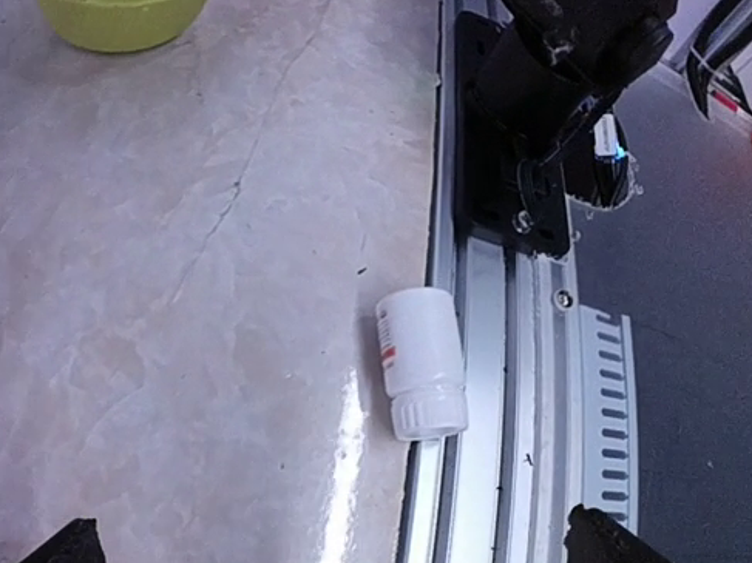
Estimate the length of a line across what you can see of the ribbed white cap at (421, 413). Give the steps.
Real size ≈ 2.9 cm
Edges: (392, 416), (466, 410)
Size in pixels = sqrt((466 - 392)^2 + (416 - 410)^2) = 74 px
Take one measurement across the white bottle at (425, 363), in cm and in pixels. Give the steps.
Real size ≈ 3.3 cm
Edges: (383, 369), (462, 358)
Size in pixels = sqrt((462 - 383)^2 + (369 - 358)^2) = 80 px
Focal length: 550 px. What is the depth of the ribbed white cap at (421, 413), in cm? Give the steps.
Depth = focal length * real size / size in pixels = 550 * 2.9 / 74 = 21.6 cm
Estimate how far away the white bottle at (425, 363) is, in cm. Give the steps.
Depth = focal length * real size / size in pixels = 550 * 3.3 / 80 = 22.7 cm
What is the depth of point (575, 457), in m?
0.235
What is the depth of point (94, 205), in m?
0.227
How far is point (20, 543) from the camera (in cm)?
16.1
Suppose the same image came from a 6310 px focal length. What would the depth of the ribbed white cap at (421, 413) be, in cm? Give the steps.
Depth = focal length * real size / size in pixels = 6310 * 2.9 / 74 = 247.3 cm
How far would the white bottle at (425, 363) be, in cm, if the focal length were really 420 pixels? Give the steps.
Depth = focal length * real size / size in pixels = 420 * 3.3 / 80 = 17.3 cm
